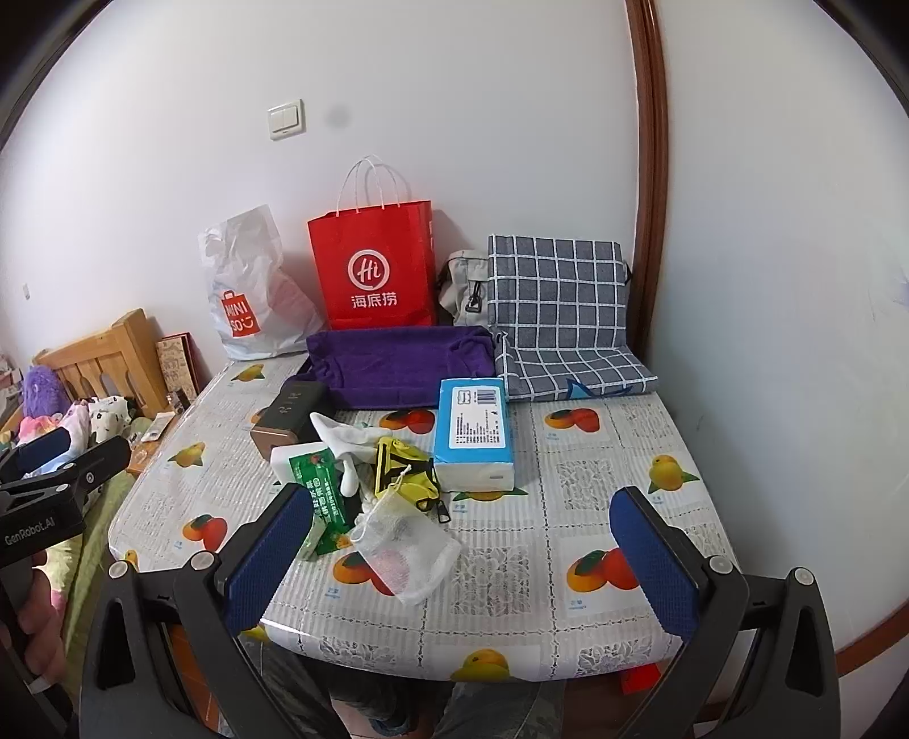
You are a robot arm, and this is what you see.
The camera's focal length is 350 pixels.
### Which is more compact in actual size, the grey checked cushion at (x=557, y=293) or the blue box at (x=471, y=450)?
the blue box

### To get to the purple cloth at (x=367, y=368) in this view, which way must the grey checked cushion at (x=557, y=293) slide, left or right?
left

### Which way, closer to the camera or farther from it, must the blue box at (x=471, y=450) be carried to arrive at the purple cloth at (x=367, y=368)?
farther

### In the image, to move the grey checked cushion at (x=557, y=293) to the blue box at (x=471, y=450), is the direction down or up?
down

### In this wrist-camera image, is the grey checked cushion at (x=557, y=293) closer to the camera than the blue box at (x=471, y=450) or farther from it?
farther

